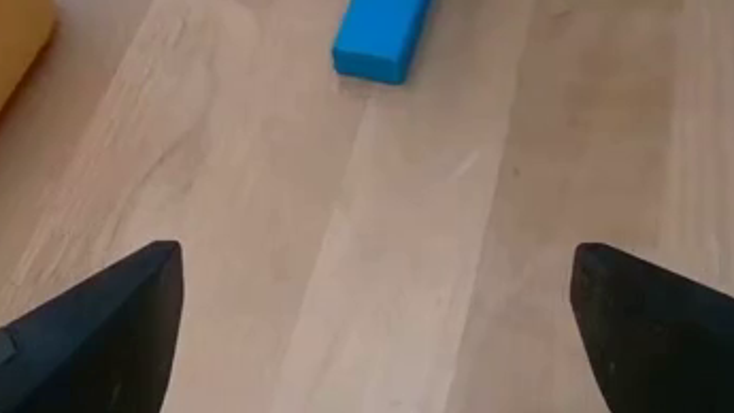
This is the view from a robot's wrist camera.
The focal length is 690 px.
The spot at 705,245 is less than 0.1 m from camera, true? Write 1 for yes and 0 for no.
0
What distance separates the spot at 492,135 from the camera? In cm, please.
22.3 cm
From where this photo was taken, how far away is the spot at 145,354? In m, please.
0.088 m
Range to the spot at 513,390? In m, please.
0.190 m
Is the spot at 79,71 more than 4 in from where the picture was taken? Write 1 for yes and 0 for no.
1
